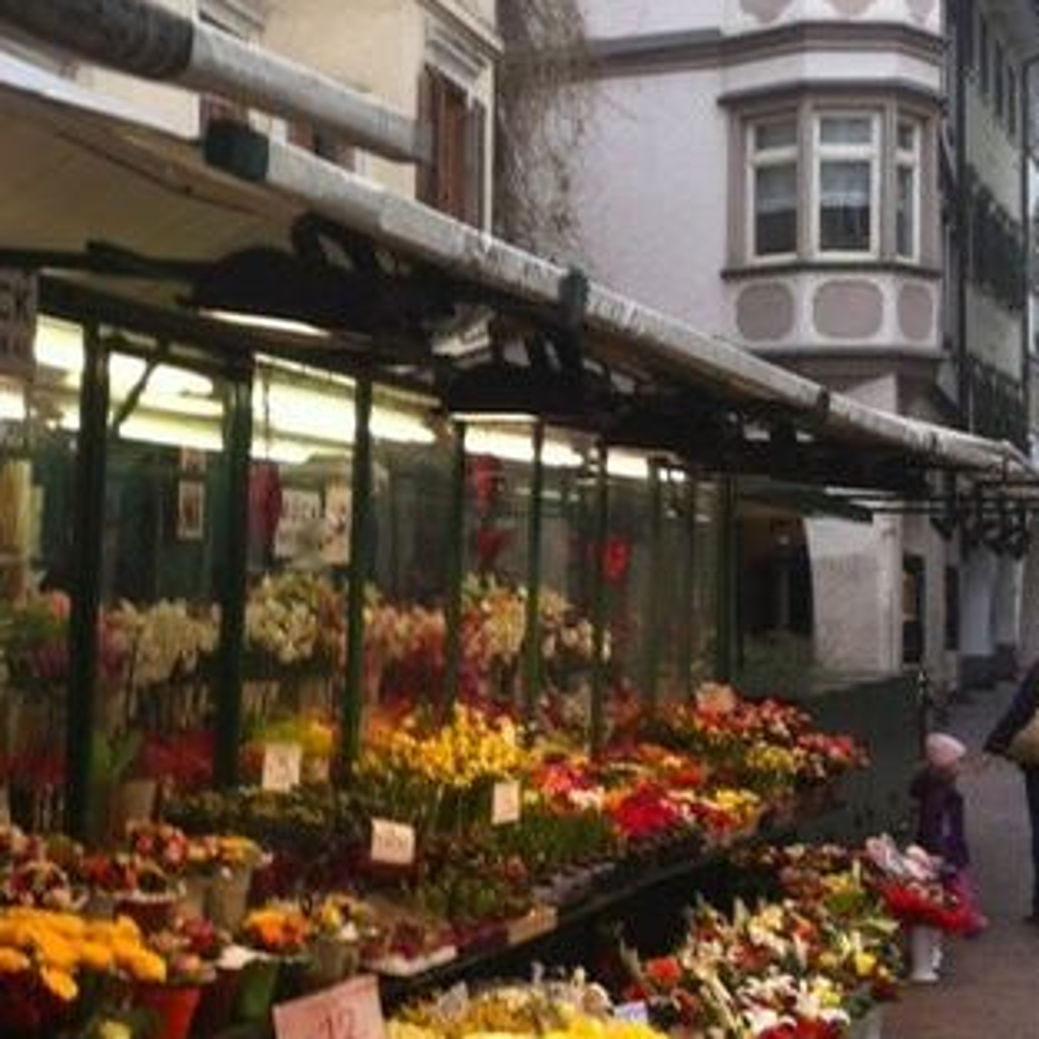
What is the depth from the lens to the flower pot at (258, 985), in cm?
568.8
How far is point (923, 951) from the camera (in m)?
12.10
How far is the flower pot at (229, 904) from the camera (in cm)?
616.8
